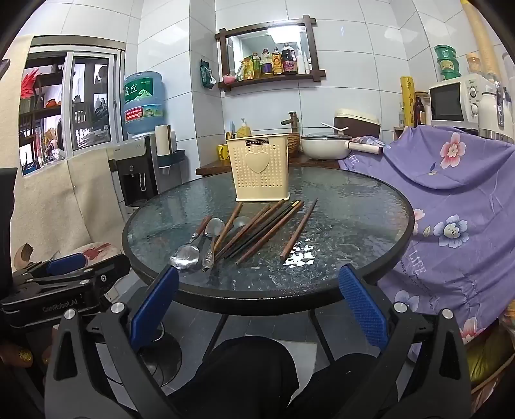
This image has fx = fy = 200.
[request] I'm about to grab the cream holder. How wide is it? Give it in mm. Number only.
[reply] 134
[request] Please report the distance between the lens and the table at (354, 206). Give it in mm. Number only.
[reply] 408
